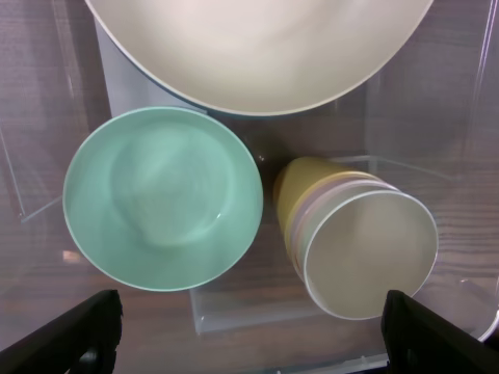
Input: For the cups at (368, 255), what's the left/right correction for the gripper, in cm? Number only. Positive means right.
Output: 6.5
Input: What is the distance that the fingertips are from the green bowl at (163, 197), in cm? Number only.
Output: 19.7
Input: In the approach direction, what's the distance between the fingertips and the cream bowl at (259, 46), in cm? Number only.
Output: 19.6
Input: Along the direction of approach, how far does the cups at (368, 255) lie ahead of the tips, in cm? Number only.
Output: 8.4
